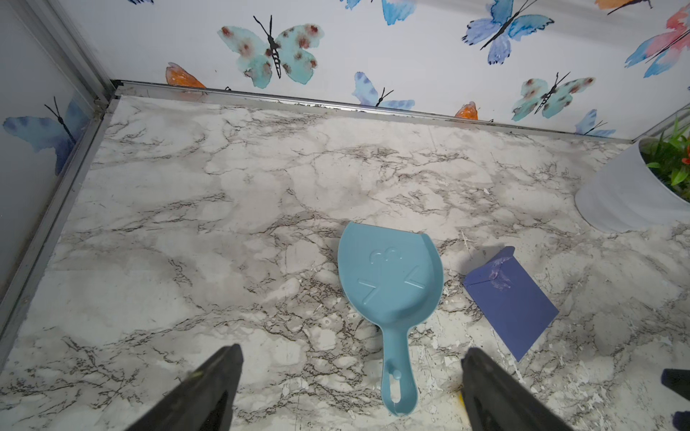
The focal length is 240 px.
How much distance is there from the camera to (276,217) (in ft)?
1.064

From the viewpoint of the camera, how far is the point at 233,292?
27.6 cm

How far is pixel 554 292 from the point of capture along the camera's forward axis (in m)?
0.362

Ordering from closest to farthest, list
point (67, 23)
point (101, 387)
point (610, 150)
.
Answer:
point (101, 387), point (67, 23), point (610, 150)

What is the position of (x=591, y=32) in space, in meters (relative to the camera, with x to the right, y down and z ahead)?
(0.406, -0.293, 0.403)

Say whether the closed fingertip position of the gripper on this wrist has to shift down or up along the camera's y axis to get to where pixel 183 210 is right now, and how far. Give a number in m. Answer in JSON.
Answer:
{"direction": "up", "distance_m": 0.061}

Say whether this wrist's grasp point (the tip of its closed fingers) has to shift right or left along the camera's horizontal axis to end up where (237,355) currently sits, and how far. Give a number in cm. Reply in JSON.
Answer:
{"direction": "left", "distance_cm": 4.4}

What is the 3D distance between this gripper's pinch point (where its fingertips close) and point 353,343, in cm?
20.1

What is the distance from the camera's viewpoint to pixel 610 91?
0.505 m

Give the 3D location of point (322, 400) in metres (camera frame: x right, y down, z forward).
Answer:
(-0.027, 0.175, 0.249)

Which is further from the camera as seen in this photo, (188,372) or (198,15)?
(198,15)

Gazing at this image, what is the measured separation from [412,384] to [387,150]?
1.047 ft

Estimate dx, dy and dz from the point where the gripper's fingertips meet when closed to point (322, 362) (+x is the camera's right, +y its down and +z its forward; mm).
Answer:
(-28, 96, 169)

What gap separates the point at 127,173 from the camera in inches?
12.27

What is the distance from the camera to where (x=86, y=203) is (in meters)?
0.286

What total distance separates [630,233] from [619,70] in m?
0.296

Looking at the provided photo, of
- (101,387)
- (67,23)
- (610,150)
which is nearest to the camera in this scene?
(101,387)

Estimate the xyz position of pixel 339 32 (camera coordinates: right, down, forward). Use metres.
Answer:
(-0.013, -0.266, 0.367)

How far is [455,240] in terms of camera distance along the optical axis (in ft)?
1.204

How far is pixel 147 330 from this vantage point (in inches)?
9.67

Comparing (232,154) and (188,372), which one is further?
(232,154)

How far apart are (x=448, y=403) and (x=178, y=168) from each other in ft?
1.422

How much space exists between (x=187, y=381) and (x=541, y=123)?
74.5 cm

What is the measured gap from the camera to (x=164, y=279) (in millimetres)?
268

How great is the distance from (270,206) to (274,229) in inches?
1.32

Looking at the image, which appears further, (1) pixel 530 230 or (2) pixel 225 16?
(1) pixel 530 230

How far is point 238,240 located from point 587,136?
0.829 m
